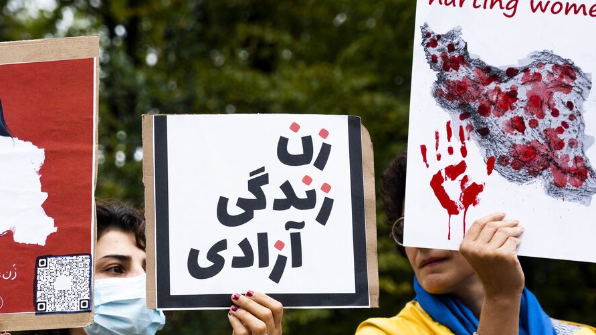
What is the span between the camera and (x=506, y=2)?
2.52 m

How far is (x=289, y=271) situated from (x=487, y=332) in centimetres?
59

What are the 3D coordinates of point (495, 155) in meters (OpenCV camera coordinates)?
(0.59, -0.04, 2.45)

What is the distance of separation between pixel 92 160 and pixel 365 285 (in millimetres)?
866

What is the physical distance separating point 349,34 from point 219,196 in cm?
792

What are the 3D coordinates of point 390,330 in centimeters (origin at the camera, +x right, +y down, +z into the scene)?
(31, 54, 268)

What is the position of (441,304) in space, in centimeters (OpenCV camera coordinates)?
(48, 46, 273)

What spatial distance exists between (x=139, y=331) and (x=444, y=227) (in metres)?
1.04

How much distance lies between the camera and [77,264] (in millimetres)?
2259

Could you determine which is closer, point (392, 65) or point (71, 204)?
point (71, 204)

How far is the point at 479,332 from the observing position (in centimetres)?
233

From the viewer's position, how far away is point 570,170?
246 cm

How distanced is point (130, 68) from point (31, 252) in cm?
510

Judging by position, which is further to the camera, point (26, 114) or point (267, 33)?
point (267, 33)

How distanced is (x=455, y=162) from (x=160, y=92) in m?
5.06

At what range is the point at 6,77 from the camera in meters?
2.39

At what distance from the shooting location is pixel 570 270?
9.62 m

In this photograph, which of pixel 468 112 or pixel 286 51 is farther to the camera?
pixel 286 51

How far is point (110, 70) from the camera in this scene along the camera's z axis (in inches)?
288

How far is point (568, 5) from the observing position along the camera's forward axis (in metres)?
2.52

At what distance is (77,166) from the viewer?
2.32 metres
